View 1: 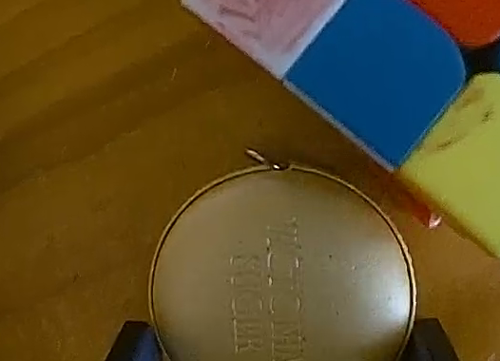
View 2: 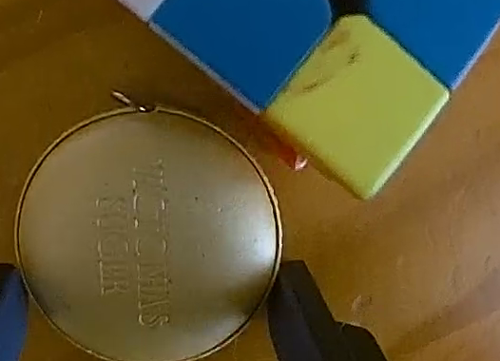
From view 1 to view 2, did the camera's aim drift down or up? Down.
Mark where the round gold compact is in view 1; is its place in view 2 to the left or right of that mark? Left.
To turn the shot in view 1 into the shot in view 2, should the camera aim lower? Yes.
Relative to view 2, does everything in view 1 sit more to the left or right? Right.
